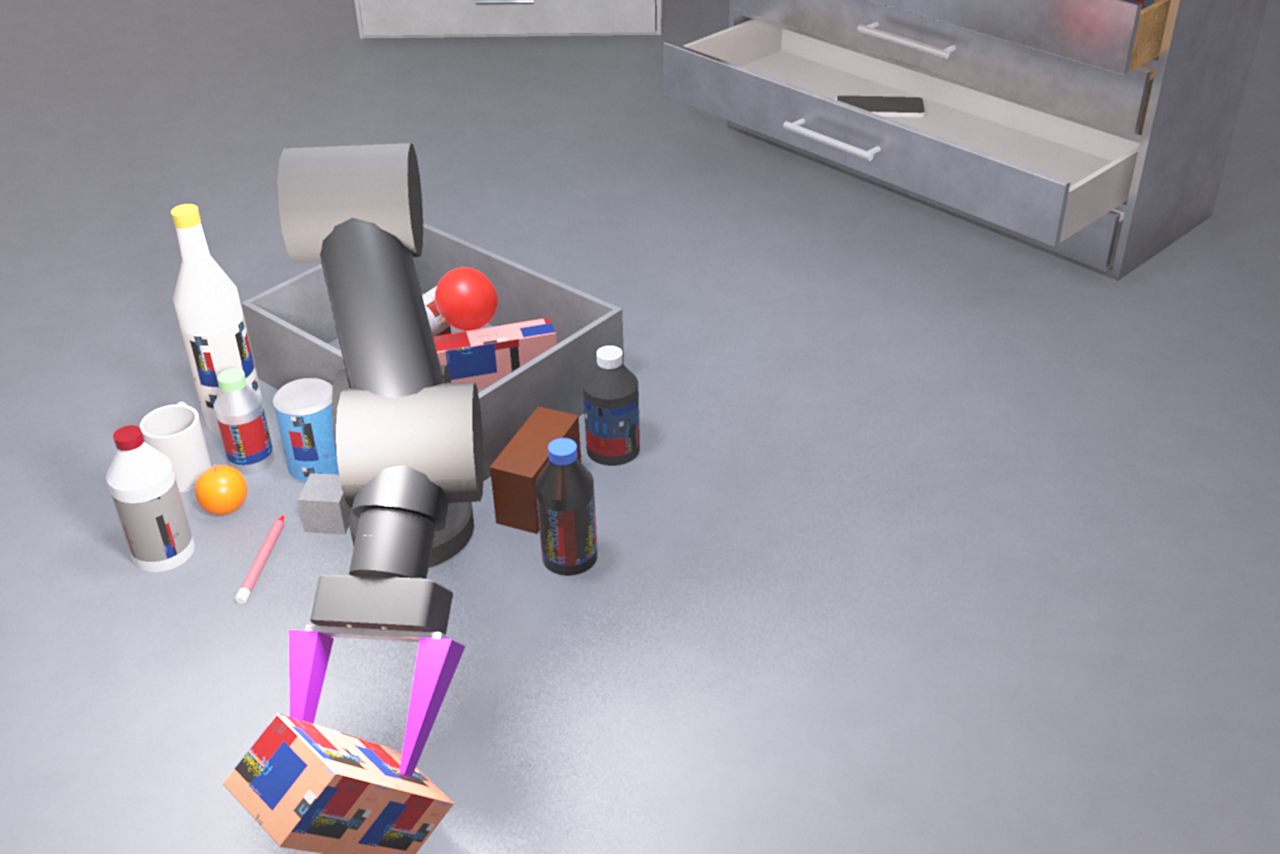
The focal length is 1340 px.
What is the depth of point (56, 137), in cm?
248.1
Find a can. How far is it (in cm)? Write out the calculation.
Location: (307, 427)
Opposite edges: (301, 379), (308, 476)
Apparent span = √((308 − 301)² + (476 − 379)²) = 97 px
Actual span ≈ 11.7 cm
Depth = focal length × actual span ÷ apparent span = 1340 × 11.7 ÷ 97 = 161.6 cm
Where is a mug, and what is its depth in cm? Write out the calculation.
Location: (178, 441)
Opposite edges: (165, 406), (188, 490)
Apparent span = √((188 − 165)² + (490 − 406)²) = 87 px
Actual span ≈ 10.7 cm
Depth = focal length × actual span ÷ apparent span = 1340 × 10.7 ÷ 87 = 164.8 cm
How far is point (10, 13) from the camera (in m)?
3.033
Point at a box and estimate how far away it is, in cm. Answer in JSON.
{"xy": [334, 792], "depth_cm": 101.5}
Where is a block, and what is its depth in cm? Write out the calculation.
Location: (528, 466)
Opposite edges: (499, 524), (565, 413)
Apparent span = √((565 − 499)² + (524 − 413)²) = 129 px
Actual span ≈ 15.3 cm
Depth = focal length × actual span ÷ apparent span = 1340 × 15.3 ÷ 129 = 158.9 cm
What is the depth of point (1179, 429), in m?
1.693
